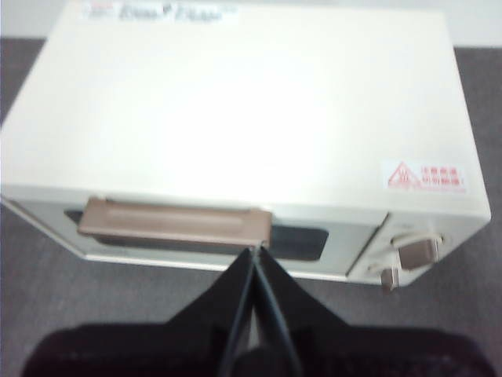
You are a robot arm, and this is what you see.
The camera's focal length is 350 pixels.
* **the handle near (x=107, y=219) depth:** 0.25 metres
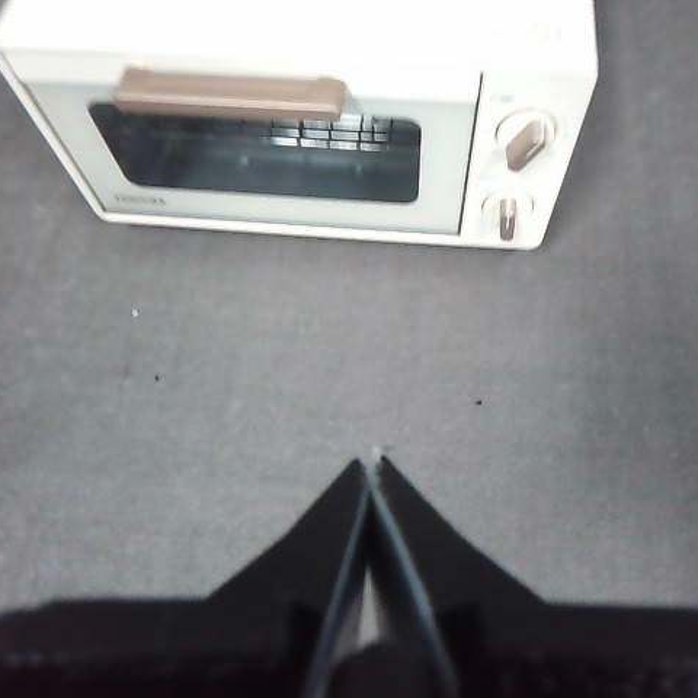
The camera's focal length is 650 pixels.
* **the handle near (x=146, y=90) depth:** 0.38 metres
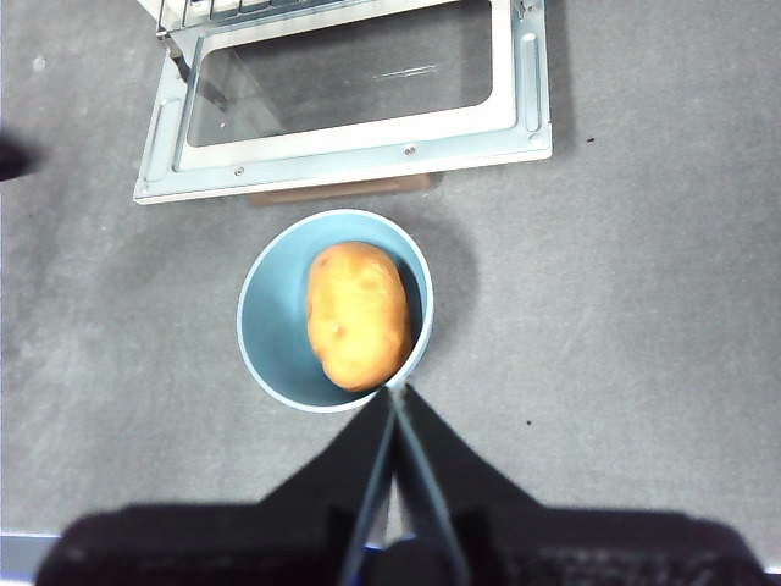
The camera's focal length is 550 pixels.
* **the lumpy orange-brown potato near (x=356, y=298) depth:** 0.31 metres
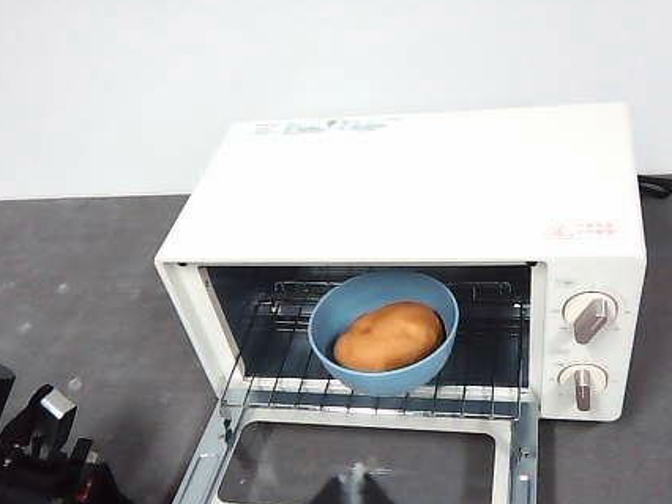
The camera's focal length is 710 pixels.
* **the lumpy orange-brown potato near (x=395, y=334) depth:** 0.55 metres
